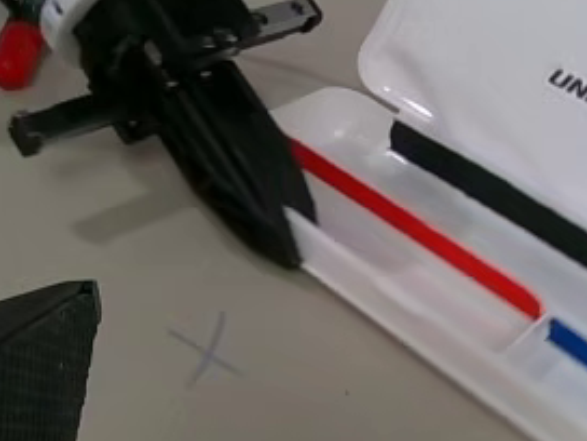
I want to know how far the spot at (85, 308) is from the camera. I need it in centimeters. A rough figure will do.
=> It's about 10 centimeters away.
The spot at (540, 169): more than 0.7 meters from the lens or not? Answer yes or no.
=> No.
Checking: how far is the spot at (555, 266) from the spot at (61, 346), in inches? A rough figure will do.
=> About 10 inches, straight-line.
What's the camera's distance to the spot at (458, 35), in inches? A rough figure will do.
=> Close to 13 inches.
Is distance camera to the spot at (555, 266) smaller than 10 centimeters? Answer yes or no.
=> No.
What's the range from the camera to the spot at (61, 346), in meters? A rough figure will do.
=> The depth is 0.09 meters.
